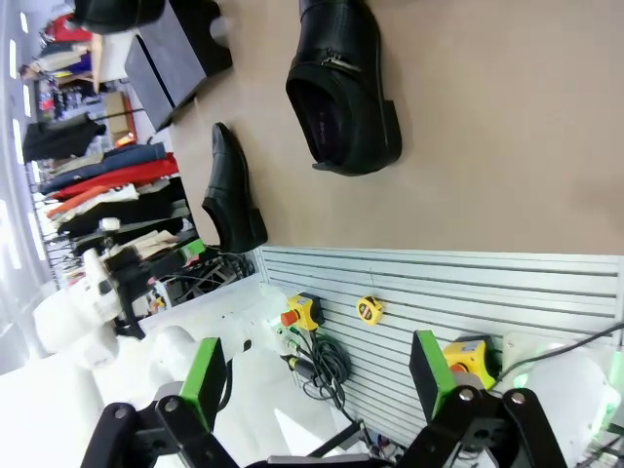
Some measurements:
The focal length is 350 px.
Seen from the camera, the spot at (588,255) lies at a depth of 36.1 cm.
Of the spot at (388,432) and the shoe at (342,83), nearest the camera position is the shoe at (342,83).
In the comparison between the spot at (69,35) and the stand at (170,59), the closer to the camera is the stand at (170,59).
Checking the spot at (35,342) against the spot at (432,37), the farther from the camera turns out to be the spot at (35,342).
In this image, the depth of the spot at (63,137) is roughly 156.7 cm.
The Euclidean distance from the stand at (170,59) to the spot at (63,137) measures 143.6 cm.
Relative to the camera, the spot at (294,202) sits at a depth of 60.3 cm.
